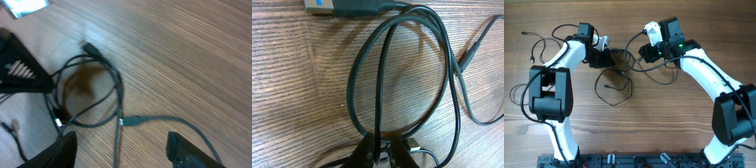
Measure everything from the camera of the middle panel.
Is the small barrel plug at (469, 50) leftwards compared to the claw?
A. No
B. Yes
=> A
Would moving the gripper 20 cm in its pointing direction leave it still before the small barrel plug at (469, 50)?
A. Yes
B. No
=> B
